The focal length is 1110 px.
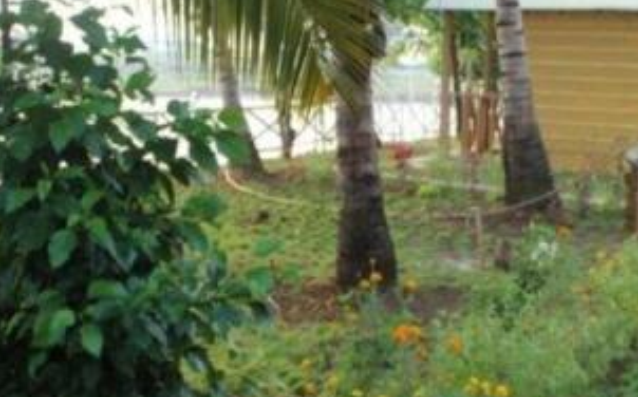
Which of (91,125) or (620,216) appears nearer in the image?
(91,125)

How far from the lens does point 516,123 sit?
10.6 meters

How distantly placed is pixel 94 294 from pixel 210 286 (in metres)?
0.41

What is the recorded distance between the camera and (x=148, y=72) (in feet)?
10.3

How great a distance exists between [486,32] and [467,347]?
1366 cm

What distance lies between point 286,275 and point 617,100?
1260cm

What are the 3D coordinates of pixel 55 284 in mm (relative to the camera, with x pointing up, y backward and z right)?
(-238, -3092, -730)

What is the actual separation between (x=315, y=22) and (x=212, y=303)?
2.89ft

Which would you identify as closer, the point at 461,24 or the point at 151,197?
the point at 151,197

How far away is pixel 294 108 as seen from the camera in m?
3.07

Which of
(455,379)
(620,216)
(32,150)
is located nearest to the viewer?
(32,150)

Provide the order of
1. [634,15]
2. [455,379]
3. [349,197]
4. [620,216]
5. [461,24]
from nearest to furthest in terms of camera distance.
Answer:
[455,379], [349,197], [620,216], [634,15], [461,24]

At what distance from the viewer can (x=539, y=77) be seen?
16.1 m

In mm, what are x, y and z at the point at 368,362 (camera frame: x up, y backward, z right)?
(-826, -5617, 251)

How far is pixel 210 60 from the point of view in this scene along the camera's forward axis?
2765mm

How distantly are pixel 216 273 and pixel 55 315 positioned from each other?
544mm

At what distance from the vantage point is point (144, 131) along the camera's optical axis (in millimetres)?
3148

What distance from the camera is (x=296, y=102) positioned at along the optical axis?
3032 mm

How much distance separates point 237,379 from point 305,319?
167cm

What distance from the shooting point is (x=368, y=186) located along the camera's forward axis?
767 centimetres

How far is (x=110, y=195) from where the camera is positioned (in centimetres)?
311

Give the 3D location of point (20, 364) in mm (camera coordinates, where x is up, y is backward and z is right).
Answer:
(-485, -3257, -875)

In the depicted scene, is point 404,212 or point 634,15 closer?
point 404,212
